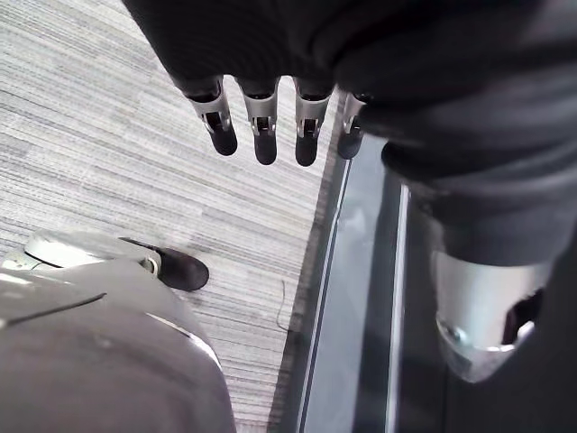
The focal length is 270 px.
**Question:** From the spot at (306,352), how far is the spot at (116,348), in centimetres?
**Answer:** The spot at (116,348) lies at a distance from the spot at (306,352) of about 44.6cm.

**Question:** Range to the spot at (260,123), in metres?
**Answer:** The camera is separated from the spot at (260,123) by 0.150m.

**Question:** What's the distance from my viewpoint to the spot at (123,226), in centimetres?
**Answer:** From where the picture was taken, the spot at (123,226) is about 52.5cm away.

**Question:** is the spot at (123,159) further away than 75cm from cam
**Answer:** no

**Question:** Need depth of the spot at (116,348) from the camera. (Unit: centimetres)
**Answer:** The camera sees the spot at (116,348) at a depth of 10.0cm.

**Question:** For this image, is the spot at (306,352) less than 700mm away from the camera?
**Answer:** yes

